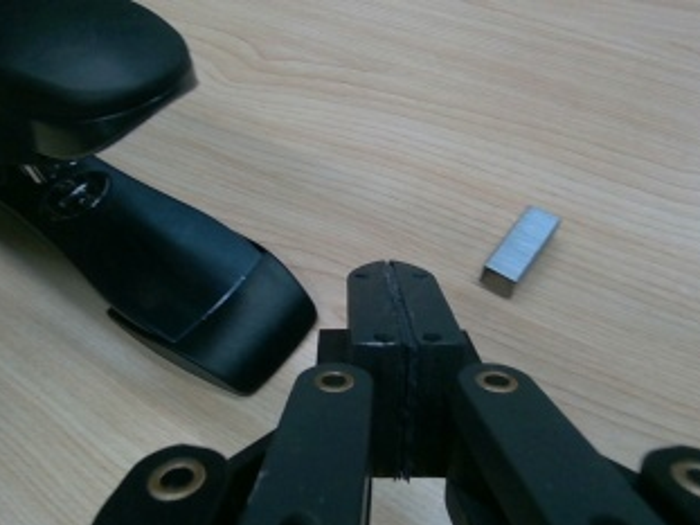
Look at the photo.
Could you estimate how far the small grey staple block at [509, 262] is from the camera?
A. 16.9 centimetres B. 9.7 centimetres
A
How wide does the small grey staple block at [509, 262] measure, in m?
0.013 metres
